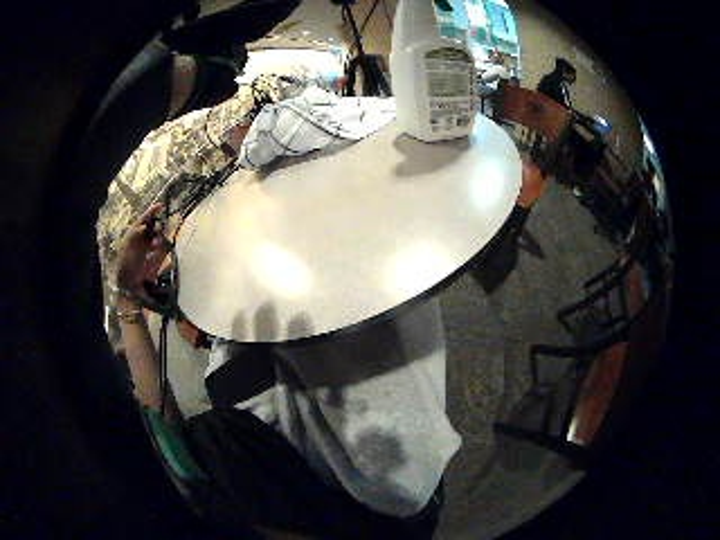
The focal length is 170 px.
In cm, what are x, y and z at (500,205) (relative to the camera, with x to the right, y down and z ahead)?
(12.0, -4.8, 12.1)

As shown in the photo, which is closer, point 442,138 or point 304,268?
point 304,268

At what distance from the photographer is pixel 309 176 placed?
0.20 metres

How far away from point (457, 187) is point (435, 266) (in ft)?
0.29

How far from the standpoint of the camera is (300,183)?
0.19 metres

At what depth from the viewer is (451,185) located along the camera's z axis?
0.463ft

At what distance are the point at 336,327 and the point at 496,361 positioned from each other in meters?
0.93

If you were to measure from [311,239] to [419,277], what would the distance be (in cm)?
8.8

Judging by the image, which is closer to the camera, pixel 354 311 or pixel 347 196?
pixel 354 311

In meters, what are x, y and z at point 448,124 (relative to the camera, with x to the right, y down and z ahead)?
(0.101, -0.164, 0.156)

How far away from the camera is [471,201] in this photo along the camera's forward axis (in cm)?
12.8

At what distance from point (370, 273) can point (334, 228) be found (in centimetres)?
5.2

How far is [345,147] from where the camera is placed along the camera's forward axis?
0.734ft

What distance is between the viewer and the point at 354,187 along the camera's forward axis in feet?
0.53

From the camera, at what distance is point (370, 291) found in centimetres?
10.3

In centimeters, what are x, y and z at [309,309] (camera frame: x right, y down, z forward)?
(-3.6, 3.1, 10.3)

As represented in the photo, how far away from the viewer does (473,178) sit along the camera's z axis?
0.466ft

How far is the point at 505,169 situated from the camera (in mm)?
143

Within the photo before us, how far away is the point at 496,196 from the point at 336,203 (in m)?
0.15

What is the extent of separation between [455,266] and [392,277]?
0.04 m

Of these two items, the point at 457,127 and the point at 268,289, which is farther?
the point at 457,127
